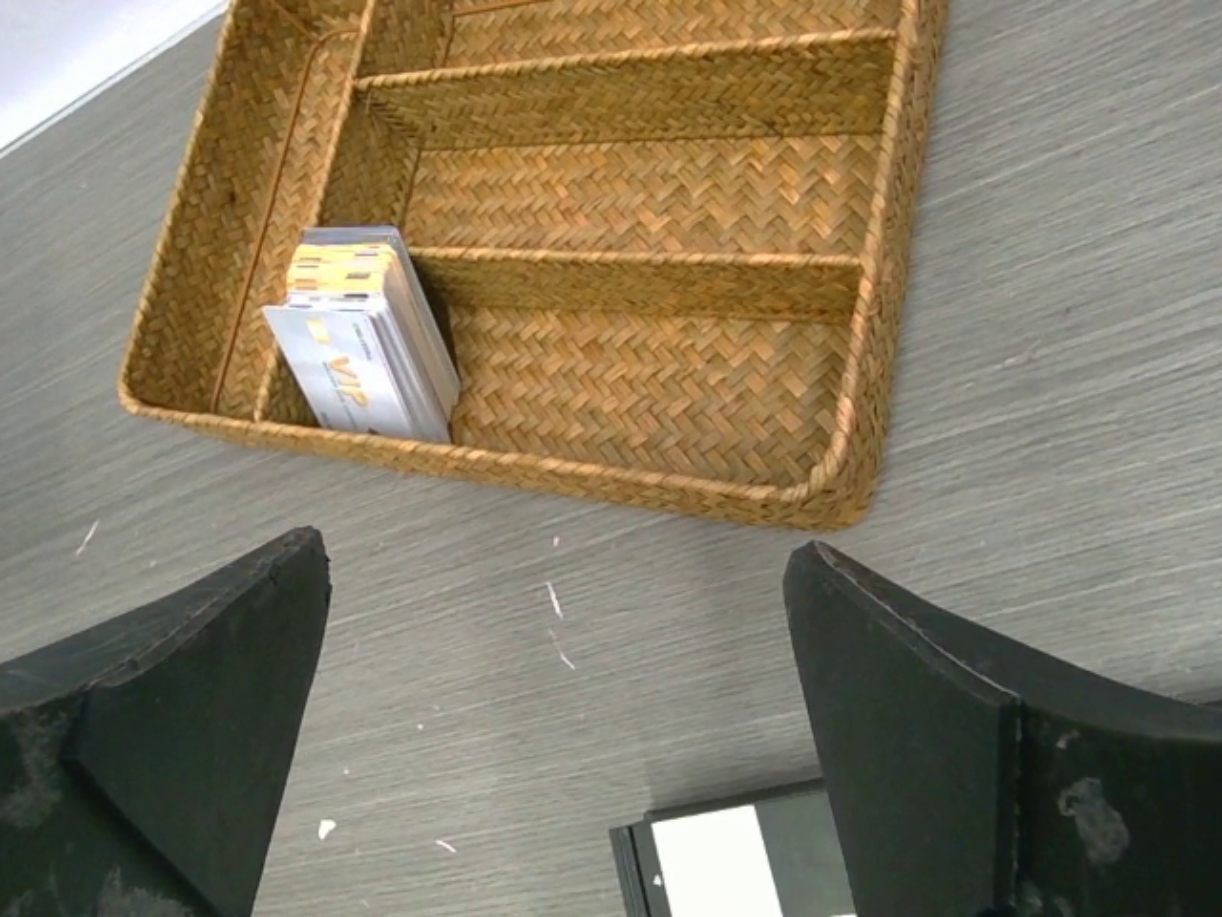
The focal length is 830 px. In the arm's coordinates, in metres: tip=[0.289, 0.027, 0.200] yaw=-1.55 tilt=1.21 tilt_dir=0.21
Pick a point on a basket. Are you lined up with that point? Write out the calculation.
Basket: pixel (636, 163)
Where the gripper would land, going straight down: (782, 632)
Error right in the picture ≈ -0.050 m
Error up in the picture ≈ 0.213 m
Picture right, in the arm's axes = (cos(yaw), sin(yaw)) = (cos(-1.55), sin(-1.55)) = (0.021, -1.000)
Picture up, in the arm's axes = (-sin(yaw), cos(yaw)) = (1.000, 0.021)
Move = error right × picture right + error up × picture up = -0.050 × (0.021, -1.000) + 0.213 × (1.000, 0.021) = (0.212, 0.054) m
Target = tip + move = (0.289, 0.027) + (0.212, 0.054) = (0.501, 0.081) m
Distance to move = √(0.212² + 0.054²) = 0.219 m
Lined up (within 0.02 m)? 0.219 ≥ 0.02, so no
